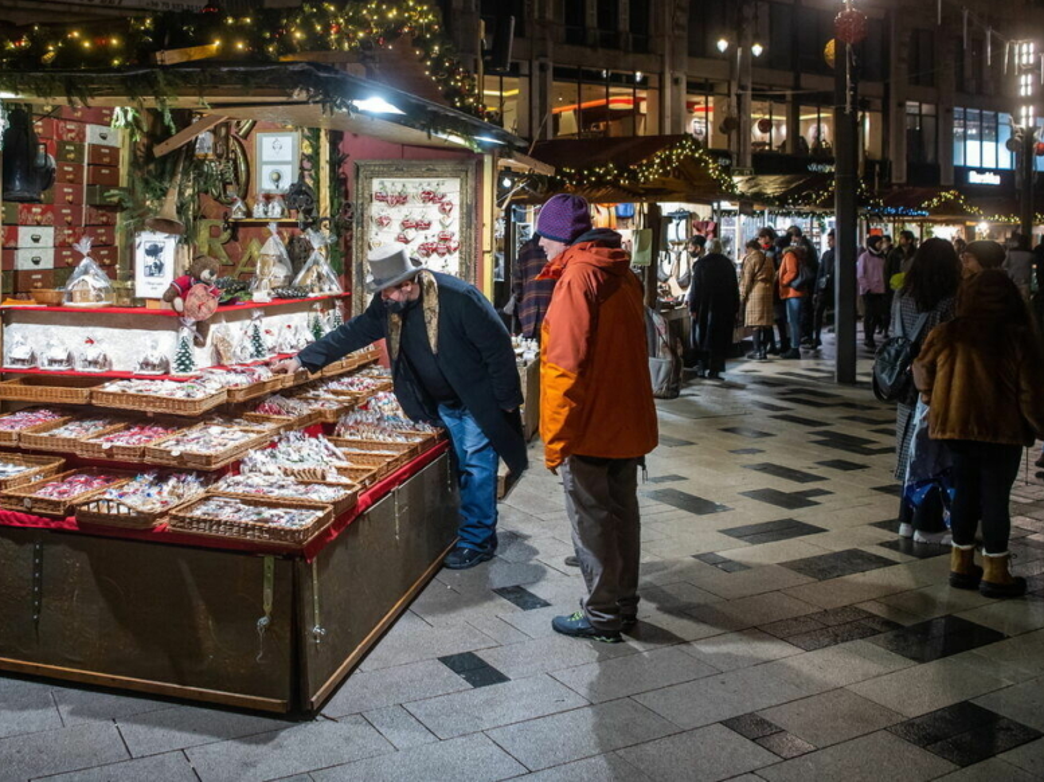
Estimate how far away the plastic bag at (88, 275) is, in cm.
536.3
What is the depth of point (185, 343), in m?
5.074
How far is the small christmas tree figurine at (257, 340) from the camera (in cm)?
580.5
